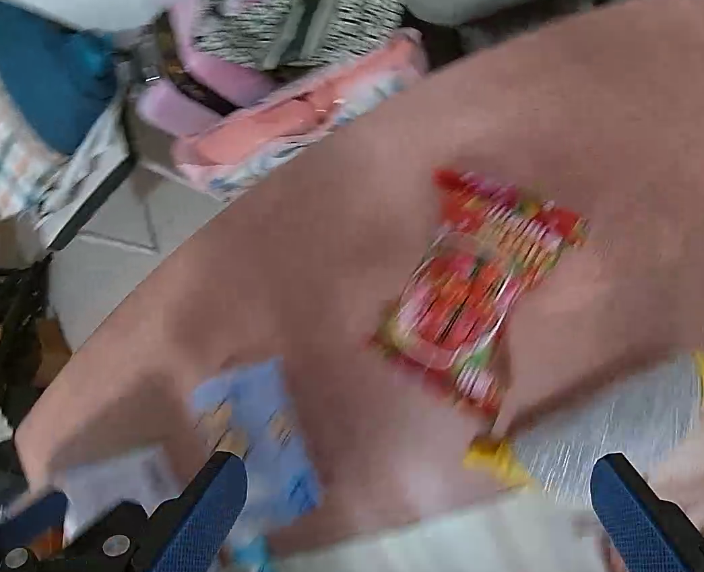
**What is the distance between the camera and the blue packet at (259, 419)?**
21.7 cm

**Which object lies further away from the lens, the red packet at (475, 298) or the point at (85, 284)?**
The point at (85, 284)

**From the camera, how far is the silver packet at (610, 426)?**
15.9 cm

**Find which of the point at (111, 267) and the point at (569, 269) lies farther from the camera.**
The point at (111, 267)

